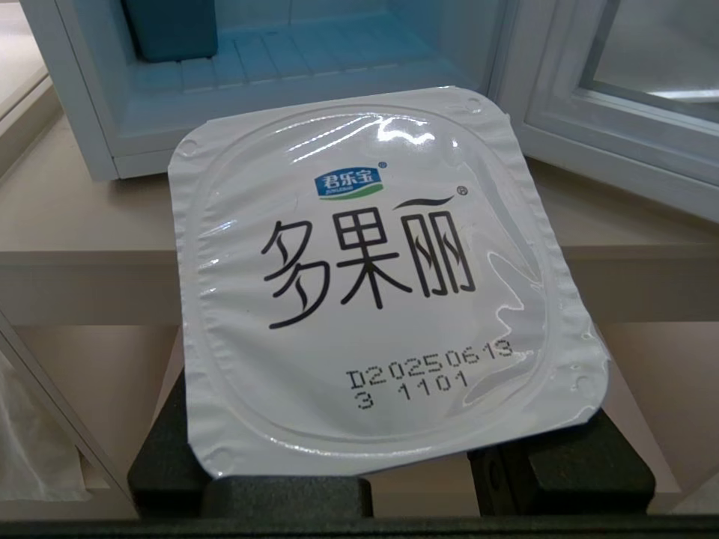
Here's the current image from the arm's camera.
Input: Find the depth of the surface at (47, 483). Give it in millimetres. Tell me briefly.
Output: In this image, the depth of the surface at (47, 483) is roughly 687 mm.
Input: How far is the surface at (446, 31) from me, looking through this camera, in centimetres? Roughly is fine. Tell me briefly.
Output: In this image, the depth of the surface at (446, 31) is roughly 47 cm.
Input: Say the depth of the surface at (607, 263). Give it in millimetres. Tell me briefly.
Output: The depth of the surface at (607, 263) is 392 mm.
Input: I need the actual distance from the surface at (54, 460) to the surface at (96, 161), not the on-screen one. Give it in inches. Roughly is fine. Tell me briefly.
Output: The surface at (96, 161) lies at a distance from the surface at (54, 460) of about 21 in.
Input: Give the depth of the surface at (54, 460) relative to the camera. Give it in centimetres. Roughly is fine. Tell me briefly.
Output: In this image, the depth of the surface at (54, 460) is roughly 69 cm.
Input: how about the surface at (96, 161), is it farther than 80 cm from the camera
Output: no
